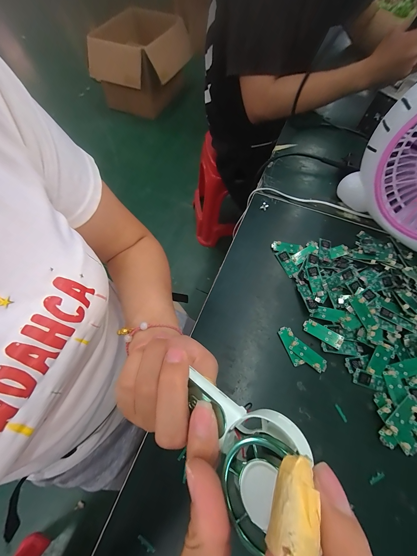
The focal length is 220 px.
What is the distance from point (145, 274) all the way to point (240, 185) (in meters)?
0.719

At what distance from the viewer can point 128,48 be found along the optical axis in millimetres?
1415

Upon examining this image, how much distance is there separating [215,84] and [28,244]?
0.747 meters

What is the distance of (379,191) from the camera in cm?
36.4

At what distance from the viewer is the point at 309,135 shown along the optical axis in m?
0.514

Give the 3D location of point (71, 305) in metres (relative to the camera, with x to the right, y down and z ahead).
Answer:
(-0.107, 0.021, 0.175)

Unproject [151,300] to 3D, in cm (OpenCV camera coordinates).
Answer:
(-6.5, 2.5, 25.2)

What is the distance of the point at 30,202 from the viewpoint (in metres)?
0.158

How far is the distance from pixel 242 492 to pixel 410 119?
1.373 ft

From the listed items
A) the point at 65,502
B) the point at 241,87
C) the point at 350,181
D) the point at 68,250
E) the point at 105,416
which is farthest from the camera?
the point at 65,502

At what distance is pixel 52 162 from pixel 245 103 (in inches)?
22.24

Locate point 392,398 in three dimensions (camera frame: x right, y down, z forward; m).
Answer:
(0.224, 0.147, 0.272)

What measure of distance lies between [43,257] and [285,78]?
59.4 centimetres

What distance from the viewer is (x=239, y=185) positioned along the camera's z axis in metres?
0.879

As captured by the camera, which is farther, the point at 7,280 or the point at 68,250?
the point at 68,250

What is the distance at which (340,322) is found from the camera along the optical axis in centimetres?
30.0

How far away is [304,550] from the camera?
0.064 meters

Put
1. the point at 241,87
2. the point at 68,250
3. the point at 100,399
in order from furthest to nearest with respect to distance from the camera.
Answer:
the point at 241,87, the point at 100,399, the point at 68,250

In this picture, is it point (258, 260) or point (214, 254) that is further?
point (214, 254)

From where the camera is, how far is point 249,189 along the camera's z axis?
0.846 m

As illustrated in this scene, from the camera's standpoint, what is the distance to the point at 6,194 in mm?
147

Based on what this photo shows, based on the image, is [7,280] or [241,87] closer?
[7,280]

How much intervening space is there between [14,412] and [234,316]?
0.245m
